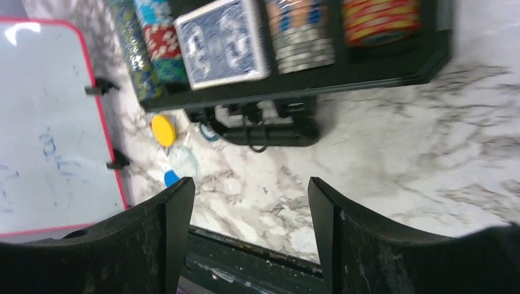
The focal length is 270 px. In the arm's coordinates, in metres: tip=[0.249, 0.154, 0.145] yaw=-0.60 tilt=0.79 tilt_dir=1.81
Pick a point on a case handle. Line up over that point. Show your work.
Case handle: at (270, 131)
Spot straight below the gripper: (342, 125)
Offset right in the picture ≈ -0.065 m
Offset up in the picture ≈ -0.012 m
Picture right, in the arm's axes = (cos(yaw), sin(yaw)) = (cos(-0.60), sin(-0.60)) = (0.825, -0.565)
Picture up, in the arm's axes = (-sin(yaw), cos(yaw)) = (0.565, 0.825)
Move = offset right × picture right + offset up × picture up = -0.065 × (0.825, -0.565) + (-0.012) × (0.565, 0.825) = (-0.060, 0.027) m
Goal = tip + move = (0.249, 0.154) + (-0.060, 0.027) = (0.189, 0.181) m
Distance to move = √((-0.060)² + 0.027²) = 0.066 m
Lined up already (within 0.02 m)? 0.066 ≥ 0.02, so no
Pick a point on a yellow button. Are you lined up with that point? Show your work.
Yellow button: at (163, 129)
Spot straight below the gripper: (342, 125)
Offset right in the picture ≈ -0.262 m
Offset up in the picture ≈ -0.045 m
Picture right, in the arm's axes = (cos(yaw), sin(yaw)) = (cos(-0.60), sin(-0.60)) = (0.825, -0.565)
Picture up, in the arm's axes = (-sin(yaw), cos(yaw)) = (0.565, 0.825)
Move = offset right × picture right + offset up × picture up = -0.262 × (0.825, -0.565) + (-0.045) × (0.565, 0.825) = (-0.242, 0.111) m
Goal = tip + move = (0.249, 0.154) + (-0.242, 0.111) = (0.007, 0.265) m
Distance to move = √((-0.242)² + 0.111²) = 0.266 m
Lined up (within 0.02 m)? 0.266 ≥ 0.02, so no
